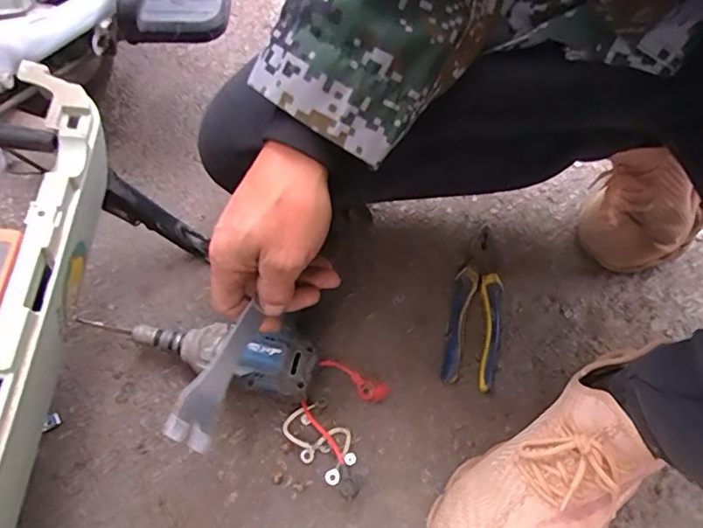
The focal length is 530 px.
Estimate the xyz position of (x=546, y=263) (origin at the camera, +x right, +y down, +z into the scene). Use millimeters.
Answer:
(223, 0, 605)

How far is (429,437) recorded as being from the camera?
0.512 metres

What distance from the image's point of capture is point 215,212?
0.623m

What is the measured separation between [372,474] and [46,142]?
382 millimetres

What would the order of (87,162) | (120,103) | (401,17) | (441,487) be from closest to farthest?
(401,17)
(87,162)
(441,487)
(120,103)

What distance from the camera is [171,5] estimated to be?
0.533 m

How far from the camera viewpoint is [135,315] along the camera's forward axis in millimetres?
563

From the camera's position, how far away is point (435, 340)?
1.830ft

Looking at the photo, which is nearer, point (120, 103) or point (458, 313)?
point (458, 313)

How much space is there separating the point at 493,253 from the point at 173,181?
0.393 m

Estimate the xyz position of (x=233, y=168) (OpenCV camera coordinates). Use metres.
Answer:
(-0.098, -0.079, 0.440)

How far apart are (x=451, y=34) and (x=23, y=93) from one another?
1.189 feet

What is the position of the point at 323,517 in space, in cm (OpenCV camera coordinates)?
(-2.5, 22.6, 47.5)

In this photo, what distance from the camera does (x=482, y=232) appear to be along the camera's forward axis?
0.613 meters

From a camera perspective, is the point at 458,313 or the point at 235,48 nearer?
the point at 458,313

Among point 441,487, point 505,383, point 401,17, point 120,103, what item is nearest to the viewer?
point 401,17

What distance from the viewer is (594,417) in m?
0.409

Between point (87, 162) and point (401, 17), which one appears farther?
point (87, 162)

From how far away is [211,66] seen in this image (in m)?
0.746

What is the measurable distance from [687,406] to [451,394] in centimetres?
24.0

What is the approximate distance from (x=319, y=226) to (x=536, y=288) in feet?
1.101

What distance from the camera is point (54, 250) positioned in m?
0.354

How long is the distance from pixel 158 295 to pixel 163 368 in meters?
0.083
